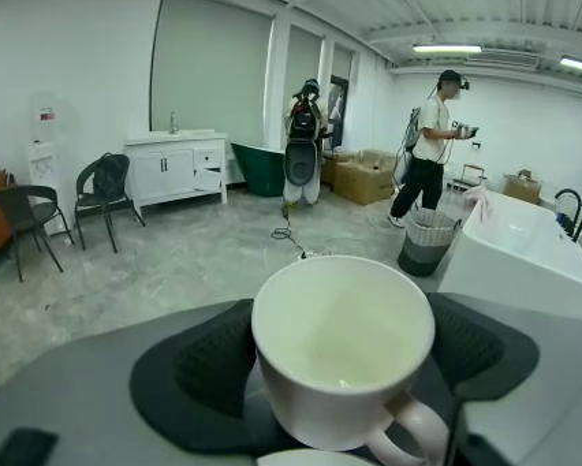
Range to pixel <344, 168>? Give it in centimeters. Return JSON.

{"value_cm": 264.4}

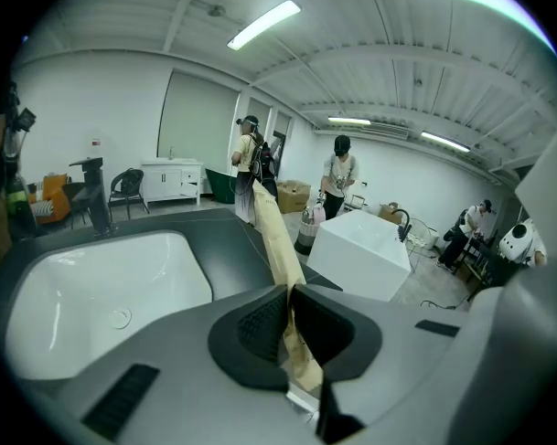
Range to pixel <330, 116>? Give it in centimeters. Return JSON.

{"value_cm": 309.4}

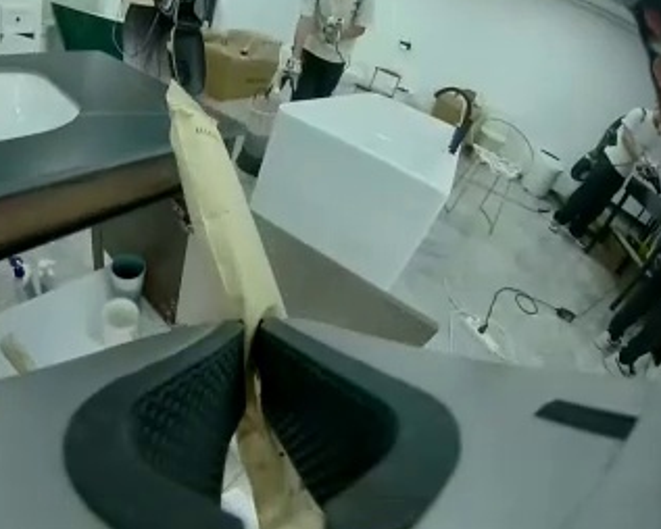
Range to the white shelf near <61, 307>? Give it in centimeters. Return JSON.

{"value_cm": 59.0}

